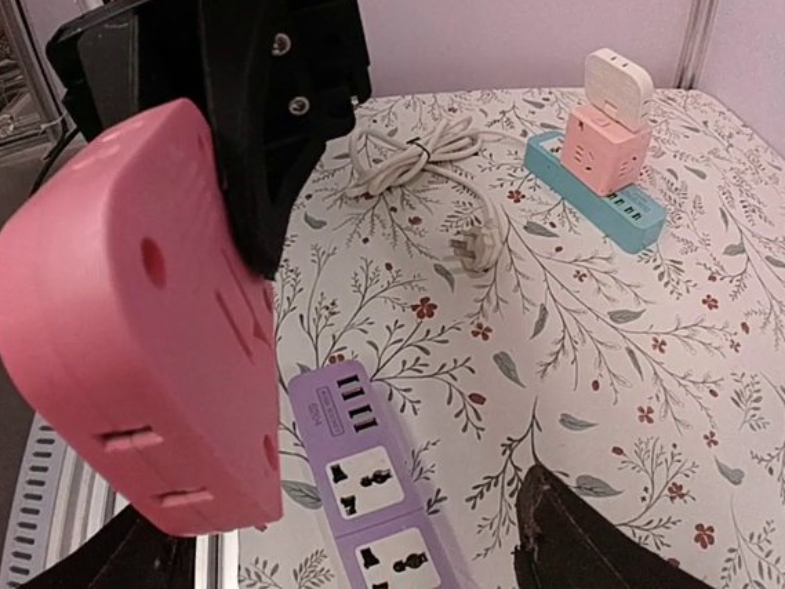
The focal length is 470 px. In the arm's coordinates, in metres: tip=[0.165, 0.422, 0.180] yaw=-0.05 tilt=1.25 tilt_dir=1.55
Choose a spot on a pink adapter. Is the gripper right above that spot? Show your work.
Pink adapter: at (133, 319)
Where the gripper would land: (376, 577)
Offset right in the picture ≈ -0.014 m
Offset up in the picture ≈ -0.007 m (as if seen from straight overhead; perspective puts the point's pixel above the landing spot)
Picture right, in the arm's axes = (cos(yaw), sin(yaw)) = (cos(-0.05), sin(-0.05)) = (0.999, -0.050)
Picture up, in the arm's axes = (-sin(yaw), cos(yaw)) = (0.050, 0.999)
Move = offset right * picture right + offset up * picture up = -0.014 * (0.999, -0.050) + (-0.007) * (0.050, 0.999) = (-0.014, -0.006) m
New position = tip + move = (0.165, 0.422) + (-0.014, -0.006) = (0.151, 0.416) m
Length of the move = sqrt((-0.014)^2 + (-0.006)^2) = 0.015 m
Lined up (within 0.02 m)? 0.015 < 0.02, so yes
